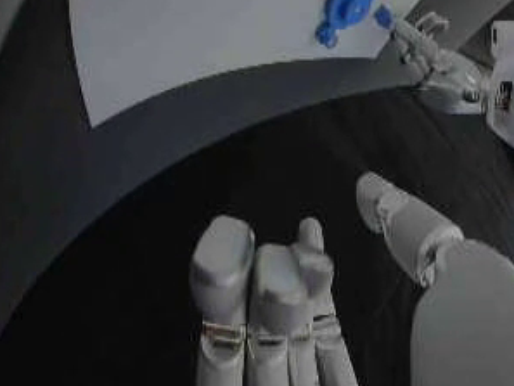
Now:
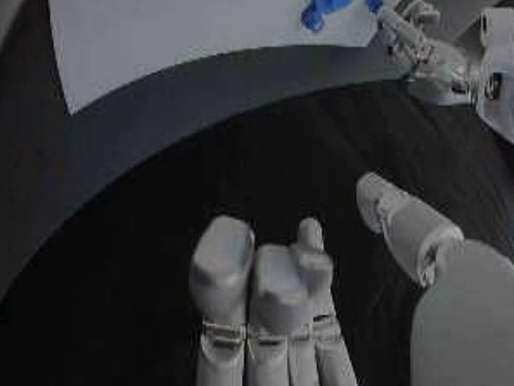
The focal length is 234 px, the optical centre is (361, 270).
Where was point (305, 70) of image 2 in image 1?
[317, 81]
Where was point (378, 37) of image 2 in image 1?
[389, 48]
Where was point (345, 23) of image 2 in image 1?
[357, 37]
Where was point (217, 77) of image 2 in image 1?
[233, 90]
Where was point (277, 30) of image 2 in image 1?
[292, 46]
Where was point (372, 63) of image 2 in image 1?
[385, 73]
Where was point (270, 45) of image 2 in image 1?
[285, 60]
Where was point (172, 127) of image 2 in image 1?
[189, 139]
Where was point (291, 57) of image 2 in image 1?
[304, 70]
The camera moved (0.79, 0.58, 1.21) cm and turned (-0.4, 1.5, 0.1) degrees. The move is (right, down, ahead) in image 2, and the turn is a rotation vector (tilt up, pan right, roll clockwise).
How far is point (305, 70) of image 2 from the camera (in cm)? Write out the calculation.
Same point in image 1: (317, 81)
Lens distortion: too large to triangulate
Depth by eye ≈ 29.0 cm
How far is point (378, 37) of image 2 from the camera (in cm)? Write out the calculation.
Same point in image 1: (389, 48)
Lens distortion: too large to triangulate
Depth by eye ≈ 33.0 cm
